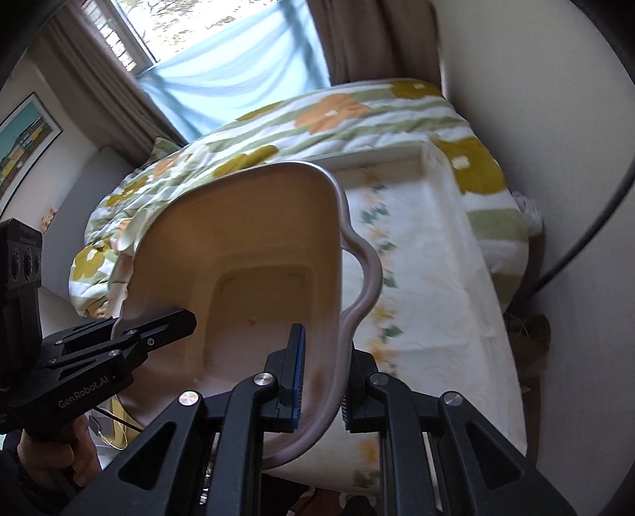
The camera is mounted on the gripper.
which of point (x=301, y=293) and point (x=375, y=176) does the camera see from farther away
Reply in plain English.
For point (x=301, y=293) versus point (x=375, y=176), the deeper object is point (x=375, y=176).
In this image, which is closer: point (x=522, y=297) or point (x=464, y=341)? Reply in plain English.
Of point (x=522, y=297) and point (x=464, y=341), the shallower in depth is point (x=464, y=341).
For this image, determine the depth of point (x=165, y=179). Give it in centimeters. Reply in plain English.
Point (x=165, y=179) has a depth from the camera of 95.2 centimetres.
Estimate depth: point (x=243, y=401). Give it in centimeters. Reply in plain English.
Point (x=243, y=401) lies at roughly 6.2 centimetres from the camera.
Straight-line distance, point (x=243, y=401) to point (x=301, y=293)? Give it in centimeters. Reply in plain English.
The real-world distance between point (x=243, y=401) and point (x=301, y=293) is approximately 8.3 centimetres.
